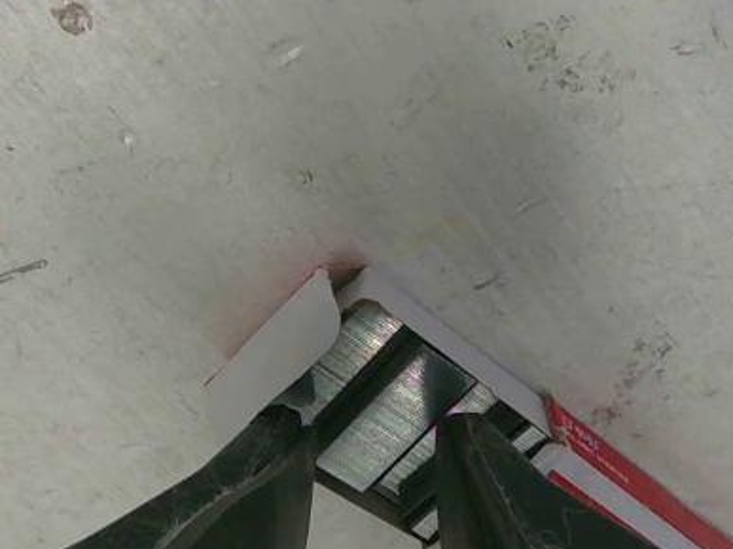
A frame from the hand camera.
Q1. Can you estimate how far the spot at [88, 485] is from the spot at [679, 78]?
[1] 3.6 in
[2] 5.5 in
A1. [2]

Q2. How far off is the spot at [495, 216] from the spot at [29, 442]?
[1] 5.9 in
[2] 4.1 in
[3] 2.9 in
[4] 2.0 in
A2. [2]

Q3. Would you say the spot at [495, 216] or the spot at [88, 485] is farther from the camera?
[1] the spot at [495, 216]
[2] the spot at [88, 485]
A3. [2]

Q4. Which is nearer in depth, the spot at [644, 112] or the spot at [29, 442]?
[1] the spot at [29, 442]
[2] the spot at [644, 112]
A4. [2]

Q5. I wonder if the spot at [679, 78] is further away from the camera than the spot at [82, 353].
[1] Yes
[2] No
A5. [2]

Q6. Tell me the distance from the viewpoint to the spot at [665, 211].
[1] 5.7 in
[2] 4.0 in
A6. [1]

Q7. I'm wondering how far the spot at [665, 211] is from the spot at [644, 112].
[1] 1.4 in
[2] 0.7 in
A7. [2]

